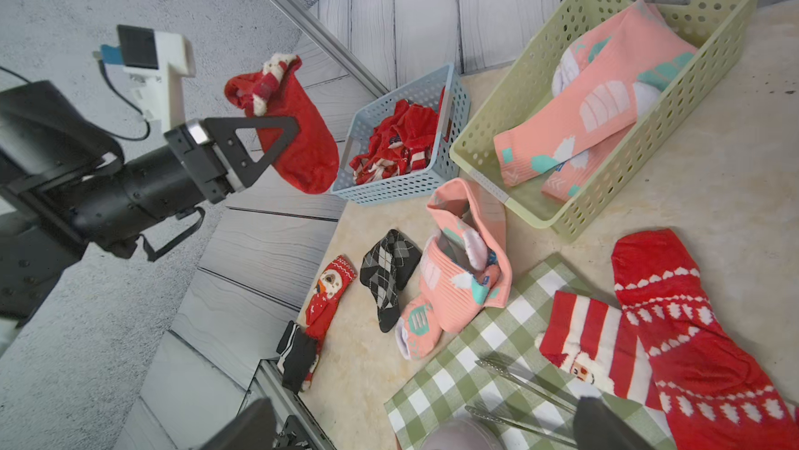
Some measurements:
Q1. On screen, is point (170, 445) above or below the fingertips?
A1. Below.

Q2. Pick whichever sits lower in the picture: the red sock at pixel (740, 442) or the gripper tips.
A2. The red sock at pixel (740, 442).

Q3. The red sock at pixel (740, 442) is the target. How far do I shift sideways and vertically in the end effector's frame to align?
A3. 23.1 cm to the right, 14.4 cm down.

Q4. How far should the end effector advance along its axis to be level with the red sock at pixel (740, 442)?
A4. 7.6 cm.

